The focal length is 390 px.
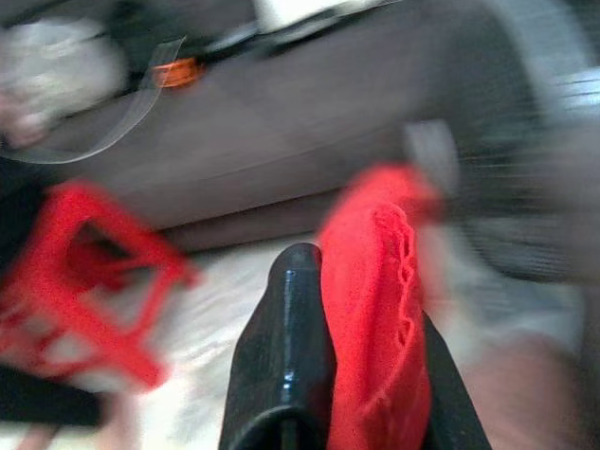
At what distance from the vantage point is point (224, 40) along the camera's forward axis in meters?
0.866

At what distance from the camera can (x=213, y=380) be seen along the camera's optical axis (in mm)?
823

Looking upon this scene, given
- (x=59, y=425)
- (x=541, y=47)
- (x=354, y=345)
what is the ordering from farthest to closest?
(x=59, y=425), (x=541, y=47), (x=354, y=345)

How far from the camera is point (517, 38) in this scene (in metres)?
0.299

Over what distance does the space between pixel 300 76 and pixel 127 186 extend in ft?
1.470

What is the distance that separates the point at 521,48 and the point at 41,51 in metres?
1.145

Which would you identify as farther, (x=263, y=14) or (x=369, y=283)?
(x=263, y=14)

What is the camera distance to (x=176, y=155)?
31.50 inches

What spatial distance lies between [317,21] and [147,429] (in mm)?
913

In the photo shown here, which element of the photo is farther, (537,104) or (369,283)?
(537,104)

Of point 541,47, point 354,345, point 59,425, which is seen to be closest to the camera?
point 354,345

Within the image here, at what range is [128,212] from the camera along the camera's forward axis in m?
0.893

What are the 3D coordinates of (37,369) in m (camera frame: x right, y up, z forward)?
(-0.507, -0.280, 0.742)

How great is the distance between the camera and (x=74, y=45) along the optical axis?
0.997 meters

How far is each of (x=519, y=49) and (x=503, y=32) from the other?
24 mm

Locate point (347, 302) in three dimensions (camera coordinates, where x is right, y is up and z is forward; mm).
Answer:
(8, -12, 62)

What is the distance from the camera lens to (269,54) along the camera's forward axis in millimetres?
784

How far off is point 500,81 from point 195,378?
0.802 meters

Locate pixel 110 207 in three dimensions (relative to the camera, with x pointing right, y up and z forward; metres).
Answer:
(-0.436, 0.042, 0.877)

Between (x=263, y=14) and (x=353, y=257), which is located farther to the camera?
(x=263, y=14)

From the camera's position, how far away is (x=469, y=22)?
1.148 ft

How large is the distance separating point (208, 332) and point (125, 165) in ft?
1.402

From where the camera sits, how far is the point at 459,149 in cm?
41.3
